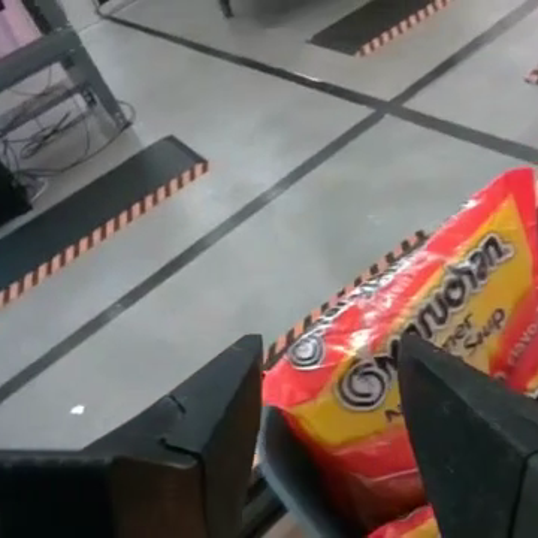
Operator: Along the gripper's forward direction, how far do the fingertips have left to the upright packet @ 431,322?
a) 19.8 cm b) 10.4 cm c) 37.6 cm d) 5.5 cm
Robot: d
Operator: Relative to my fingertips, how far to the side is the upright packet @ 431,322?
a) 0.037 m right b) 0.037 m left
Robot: a
